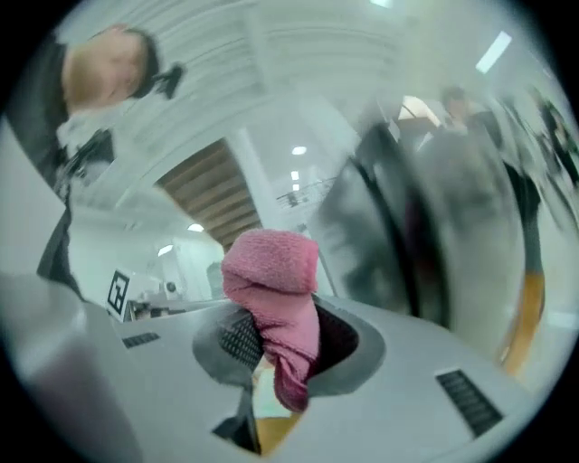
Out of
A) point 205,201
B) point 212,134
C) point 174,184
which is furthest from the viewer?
point 205,201

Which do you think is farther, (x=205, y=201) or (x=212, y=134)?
(x=205, y=201)

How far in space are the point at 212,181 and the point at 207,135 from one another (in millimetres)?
823

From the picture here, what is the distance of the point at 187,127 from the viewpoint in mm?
1149

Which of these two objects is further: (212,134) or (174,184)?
(174,184)

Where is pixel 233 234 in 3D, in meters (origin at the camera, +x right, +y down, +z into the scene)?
(-1.099, 0.138, 2.711)

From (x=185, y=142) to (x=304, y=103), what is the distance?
1.373 metres

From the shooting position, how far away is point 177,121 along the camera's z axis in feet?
3.555

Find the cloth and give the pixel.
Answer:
[276, 299]

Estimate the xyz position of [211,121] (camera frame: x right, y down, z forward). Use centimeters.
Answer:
(-81.4, -114.0, 113.6)

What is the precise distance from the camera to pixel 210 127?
116.0 centimetres

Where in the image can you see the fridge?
[425,227]

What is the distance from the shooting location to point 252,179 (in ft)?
4.150

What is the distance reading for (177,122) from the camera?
1095mm

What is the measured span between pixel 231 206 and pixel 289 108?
1.769 meters

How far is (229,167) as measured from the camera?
186.7 cm

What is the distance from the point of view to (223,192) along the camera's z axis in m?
2.090

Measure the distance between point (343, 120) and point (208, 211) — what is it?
2383 mm

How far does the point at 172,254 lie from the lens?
8.169ft
